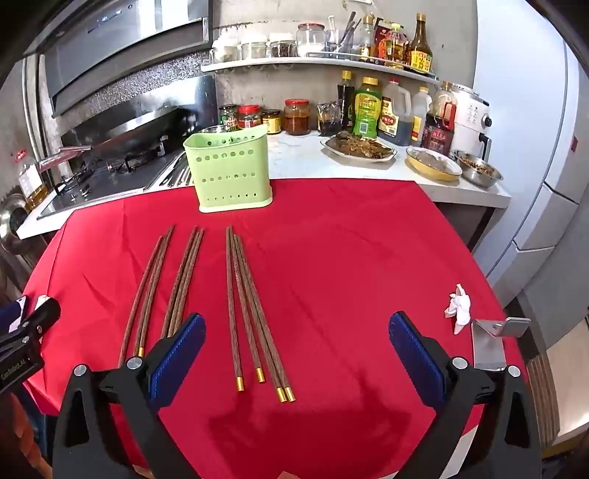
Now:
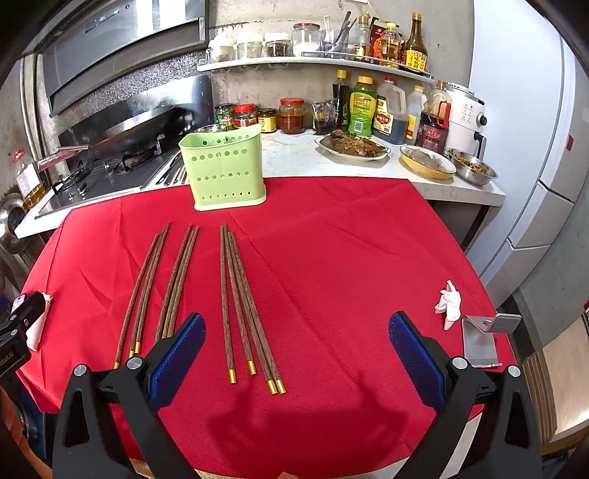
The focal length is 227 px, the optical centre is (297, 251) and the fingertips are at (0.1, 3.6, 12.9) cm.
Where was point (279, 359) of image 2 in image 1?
[289, 367]
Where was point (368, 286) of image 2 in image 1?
[377, 290]
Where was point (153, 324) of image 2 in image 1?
[157, 330]
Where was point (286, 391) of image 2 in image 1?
[295, 399]
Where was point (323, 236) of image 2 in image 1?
[331, 239]
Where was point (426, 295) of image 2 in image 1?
[436, 299]
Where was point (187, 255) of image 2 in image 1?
[192, 258]
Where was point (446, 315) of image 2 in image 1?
[456, 319]
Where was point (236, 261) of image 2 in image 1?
[243, 265]
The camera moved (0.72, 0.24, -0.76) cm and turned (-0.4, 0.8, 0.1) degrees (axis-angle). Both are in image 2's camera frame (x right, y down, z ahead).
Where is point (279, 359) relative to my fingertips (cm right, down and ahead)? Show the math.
Match in image 1: (289, 367)
Lens distortion: small
Without the rotation = (289, 367) rotated by (0.4, -0.8, -0.1) degrees = (286, 365)
Shift in x = 286 - 279 = 7 px, too small to triangulate
Estimated depth ≈ 22.4 cm
Right of the camera ≈ -1.9 cm
Down from the camera ≈ 11.6 cm
From the fingertips = (right, down, depth) - fingertips = (-1.9, 11.6, 22.4) - (0.1, 3.6, 12.9) = (-2.0, 8.0, 9.5) cm
If I closed now, would that point be between the fingertips? no
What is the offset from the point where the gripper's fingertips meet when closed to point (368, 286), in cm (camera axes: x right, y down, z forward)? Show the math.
Match in image 1: (377, 290)
Lens distortion: small
Without the rotation = (377, 290) rotated by (0.4, -0.8, -0.1) degrees = (373, 288)
Shift in x = 373 - 368 = 5 px, too small to triangulate
Estimated depth ≈ 29.1 cm
Right of the camera ≈ 9.6 cm
Down from the camera ≈ 4.7 cm
From the fingertips = (right, down, depth) - fingertips = (9.6, 4.7, 29.1) - (0.1, 3.6, 12.9) = (9.5, 1.1, 16.2) cm
If I closed now, would that point be between the fingertips? no
